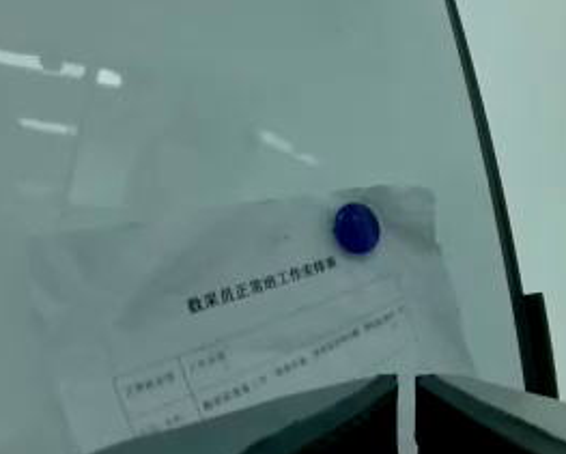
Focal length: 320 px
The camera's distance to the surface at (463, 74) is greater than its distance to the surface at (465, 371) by 10.4 cm.
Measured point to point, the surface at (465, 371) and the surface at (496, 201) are 16.2 cm apart.
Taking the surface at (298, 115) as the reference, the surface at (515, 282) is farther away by 4.0 cm.
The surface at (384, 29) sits 25.2 cm from the camera.
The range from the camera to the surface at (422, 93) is 25.0 cm.
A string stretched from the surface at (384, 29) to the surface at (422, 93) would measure 6.9 cm.
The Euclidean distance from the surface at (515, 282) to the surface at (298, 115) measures 23.1 cm.
